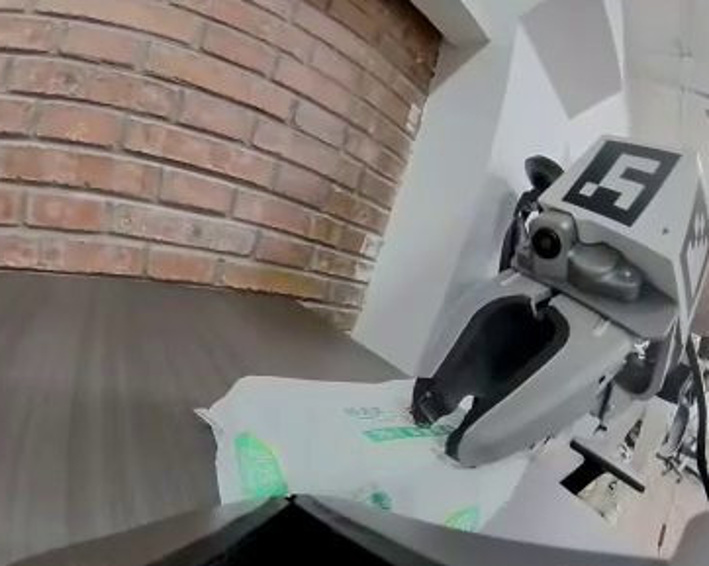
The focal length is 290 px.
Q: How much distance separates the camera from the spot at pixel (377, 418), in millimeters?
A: 149 mm
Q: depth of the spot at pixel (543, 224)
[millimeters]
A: 160 mm
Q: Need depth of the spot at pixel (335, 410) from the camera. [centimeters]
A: 14.5 cm
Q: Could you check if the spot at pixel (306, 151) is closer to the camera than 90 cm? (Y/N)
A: Y
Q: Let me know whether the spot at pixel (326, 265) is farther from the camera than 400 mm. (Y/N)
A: Y
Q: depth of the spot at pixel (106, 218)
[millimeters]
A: 330 mm
